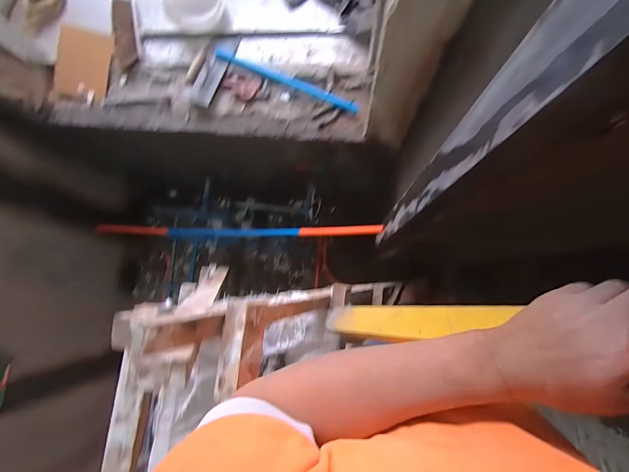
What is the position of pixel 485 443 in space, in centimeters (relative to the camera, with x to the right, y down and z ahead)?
(12.8, 15.6, 24.0)

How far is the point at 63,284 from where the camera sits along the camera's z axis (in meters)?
1.47

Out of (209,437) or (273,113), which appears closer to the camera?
(209,437)

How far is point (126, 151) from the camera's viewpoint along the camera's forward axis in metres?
1.73

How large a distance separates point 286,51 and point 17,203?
1245 millimetres

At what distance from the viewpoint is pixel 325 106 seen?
1.08 meters

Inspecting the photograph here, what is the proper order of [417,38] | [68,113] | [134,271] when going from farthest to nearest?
1. [134,271]
2. [68,113]
3. [417,38]

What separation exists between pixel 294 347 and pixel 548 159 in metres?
0.65

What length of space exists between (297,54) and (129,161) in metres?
1.18

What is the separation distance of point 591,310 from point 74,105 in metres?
1.53

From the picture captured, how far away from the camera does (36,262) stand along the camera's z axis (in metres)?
1.37

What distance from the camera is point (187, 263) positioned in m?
1.92

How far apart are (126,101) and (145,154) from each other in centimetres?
69.0

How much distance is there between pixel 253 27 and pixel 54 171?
1118mm

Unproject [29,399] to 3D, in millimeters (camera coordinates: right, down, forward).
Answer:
(-1133, 651, 1275)

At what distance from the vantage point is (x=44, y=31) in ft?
4.02

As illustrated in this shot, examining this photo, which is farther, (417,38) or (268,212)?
(268,212)

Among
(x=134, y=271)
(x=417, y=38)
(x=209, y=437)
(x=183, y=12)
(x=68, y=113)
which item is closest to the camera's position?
(x=209, y=437)

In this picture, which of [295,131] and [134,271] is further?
[134,271]

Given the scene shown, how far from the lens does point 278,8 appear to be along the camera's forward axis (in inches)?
44.00

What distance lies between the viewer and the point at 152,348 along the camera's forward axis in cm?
28.7

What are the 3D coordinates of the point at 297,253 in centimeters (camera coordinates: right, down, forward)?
(-9.7, 10.3, 188.1)

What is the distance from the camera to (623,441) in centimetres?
71.2
